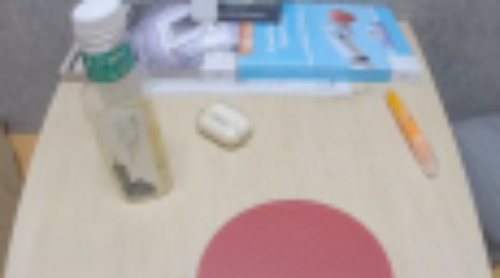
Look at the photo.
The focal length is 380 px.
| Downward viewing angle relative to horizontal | 47° |
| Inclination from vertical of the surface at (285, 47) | 89° |
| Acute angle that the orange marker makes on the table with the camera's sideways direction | 81° |
